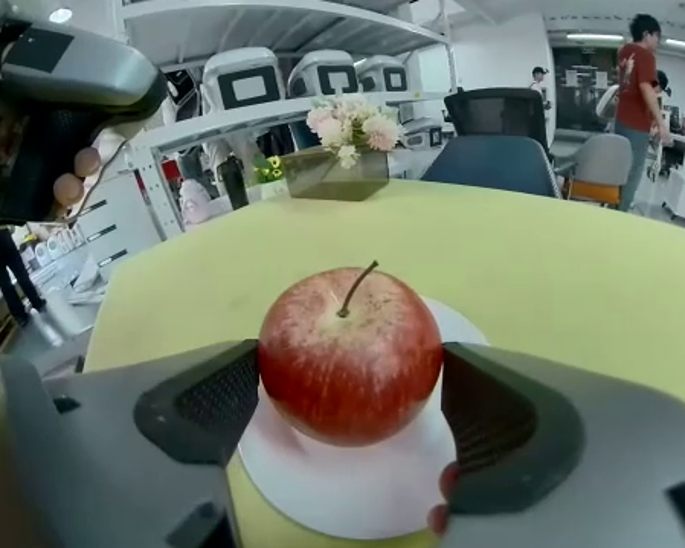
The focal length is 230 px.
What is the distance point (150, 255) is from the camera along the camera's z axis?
15.38 inches

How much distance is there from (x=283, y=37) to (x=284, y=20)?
0.726ft

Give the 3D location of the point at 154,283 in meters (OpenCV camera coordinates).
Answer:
(-0.284, 0.024, 0.297)

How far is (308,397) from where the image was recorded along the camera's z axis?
0.073 meters

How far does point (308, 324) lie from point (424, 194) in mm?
370

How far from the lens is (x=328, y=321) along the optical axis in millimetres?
79

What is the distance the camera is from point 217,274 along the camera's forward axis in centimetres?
28.8

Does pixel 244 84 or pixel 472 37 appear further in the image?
pixel 472 37

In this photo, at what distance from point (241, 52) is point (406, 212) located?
907 millimetres

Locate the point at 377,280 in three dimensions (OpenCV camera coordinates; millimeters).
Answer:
(15, 3, 95)

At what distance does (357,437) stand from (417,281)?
15.7 centimetres

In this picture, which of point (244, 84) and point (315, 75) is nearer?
point (244, 84)

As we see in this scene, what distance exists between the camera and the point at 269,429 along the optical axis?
0.394 feet

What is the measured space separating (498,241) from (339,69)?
3.688 feet

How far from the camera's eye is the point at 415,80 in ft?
4.980

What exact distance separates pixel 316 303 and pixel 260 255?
245mm

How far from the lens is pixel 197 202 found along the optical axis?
2.712ft

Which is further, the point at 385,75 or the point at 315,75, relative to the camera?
the point at 385,75

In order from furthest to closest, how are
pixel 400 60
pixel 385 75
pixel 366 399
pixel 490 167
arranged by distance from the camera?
pixel 400 60
pixel 385 75
pixel 490 167
pixel 366 399

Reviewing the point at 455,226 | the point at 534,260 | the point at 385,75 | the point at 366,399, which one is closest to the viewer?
the point at 366,399

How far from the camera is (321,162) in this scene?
1.300 feet

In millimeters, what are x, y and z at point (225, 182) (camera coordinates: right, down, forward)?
(-454, -337, 775)

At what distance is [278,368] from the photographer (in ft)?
0.256
